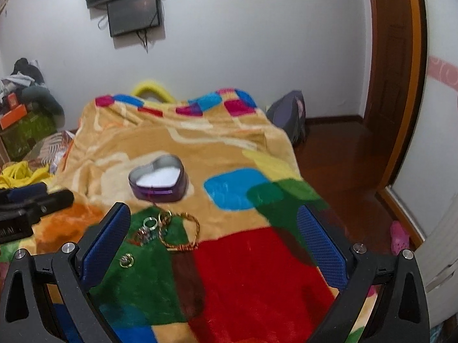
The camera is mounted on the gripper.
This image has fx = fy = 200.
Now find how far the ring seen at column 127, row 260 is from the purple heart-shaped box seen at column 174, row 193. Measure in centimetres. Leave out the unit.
12.8
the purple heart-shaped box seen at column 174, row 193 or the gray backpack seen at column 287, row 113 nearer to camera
purple heart-shaped box
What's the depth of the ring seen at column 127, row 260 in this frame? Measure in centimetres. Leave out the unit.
20.5
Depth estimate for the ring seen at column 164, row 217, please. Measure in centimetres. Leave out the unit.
26.4
